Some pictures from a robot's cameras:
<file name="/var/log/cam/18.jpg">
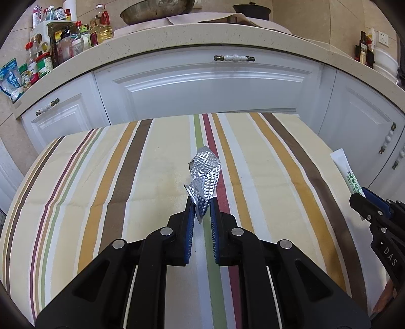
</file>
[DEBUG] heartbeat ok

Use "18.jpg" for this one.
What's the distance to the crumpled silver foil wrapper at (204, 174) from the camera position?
approximately 128 mm

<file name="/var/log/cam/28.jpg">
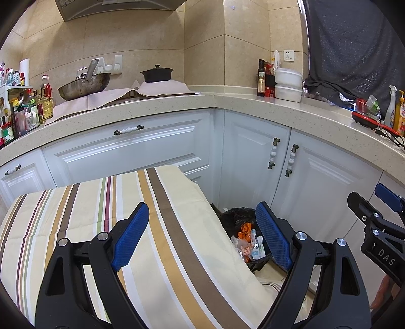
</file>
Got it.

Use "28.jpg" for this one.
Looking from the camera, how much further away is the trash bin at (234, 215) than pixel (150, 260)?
approximately 417 mm

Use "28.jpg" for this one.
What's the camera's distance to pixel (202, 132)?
approximately 748 mm

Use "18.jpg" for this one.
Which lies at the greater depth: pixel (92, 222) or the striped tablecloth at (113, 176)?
the striped tablecloth at (113, 176)

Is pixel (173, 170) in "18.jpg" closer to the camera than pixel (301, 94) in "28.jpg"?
yes

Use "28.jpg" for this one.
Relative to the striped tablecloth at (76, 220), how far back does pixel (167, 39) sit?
approximately 611 mm

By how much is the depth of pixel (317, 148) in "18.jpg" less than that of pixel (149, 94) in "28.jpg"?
322 mm

